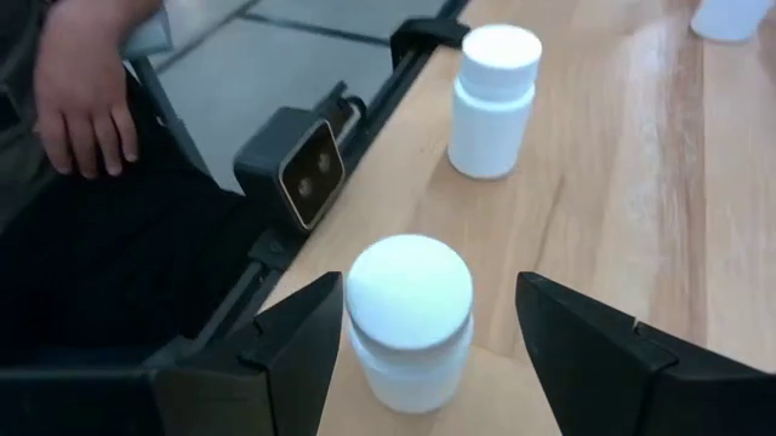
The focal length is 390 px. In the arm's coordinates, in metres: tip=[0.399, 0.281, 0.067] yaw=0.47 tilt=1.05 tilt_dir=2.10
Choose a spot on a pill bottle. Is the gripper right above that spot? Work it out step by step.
Pill bottle: at (411, 320)
Going straight down, the gripper lands at: (426, 286)
Error right in the image ≈ -0.004 m
Error up in the image ≈ -0.012 m
Image right, in the arm's axes = (cos(yaw), sin(yaw)) = (cos(0.47), sin(0.47)) = (0.892, 0.453)
Image up, in the arm's axes = (-sin(yaw), cos(yaw)) = (-0.453, 0.892)
Move = error right × image right + error up × image up = -0.004 × (0.892, 0.453) + (-0.012) × (-0.453, 0.892) = (0.002, -0.013) m
Goal = tip + move = (0.399, 0.281) + (0.002, -0.013) = (0.401, 0.268) m
Distance to move = √(0.002² + (-0.013)²) = 0.013 m
Lined up (within 0.02 m)? 0.013 < 0.02, so yes
